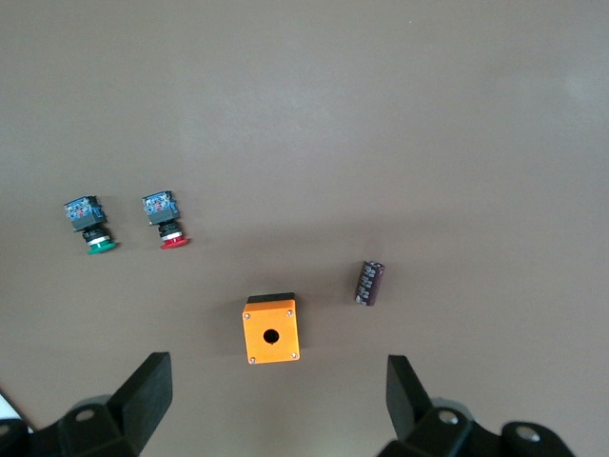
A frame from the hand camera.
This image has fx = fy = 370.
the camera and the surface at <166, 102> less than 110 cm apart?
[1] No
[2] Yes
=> 2
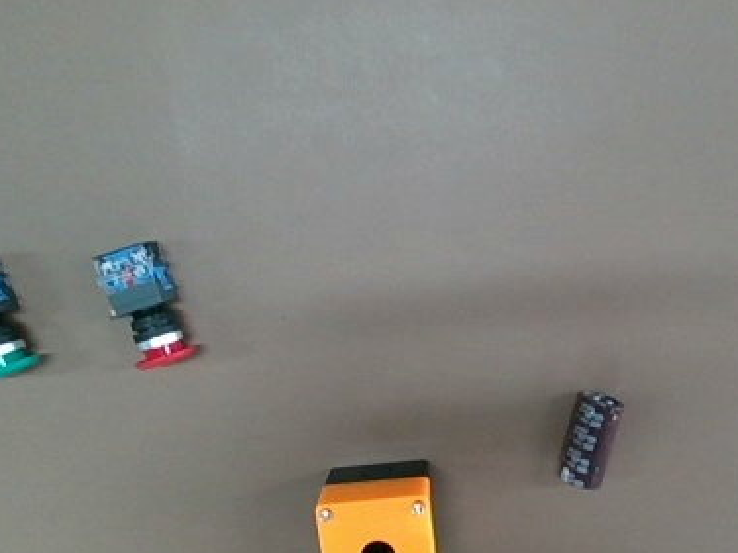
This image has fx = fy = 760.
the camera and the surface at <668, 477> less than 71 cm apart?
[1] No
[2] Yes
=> 2
